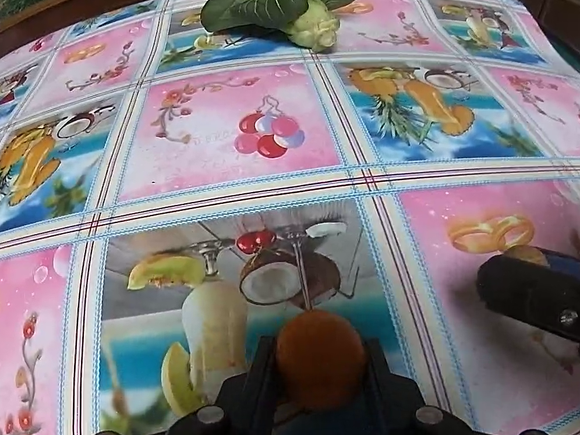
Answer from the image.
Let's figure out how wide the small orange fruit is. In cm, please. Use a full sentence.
The span of the small orange fruit from edge to edge is 2.6 cm.
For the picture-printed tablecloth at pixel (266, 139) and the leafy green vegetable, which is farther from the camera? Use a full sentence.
Depth comparison of the picture-printed tablecloth and the leafy green vegetable: the farther is the leafy green vegetable.
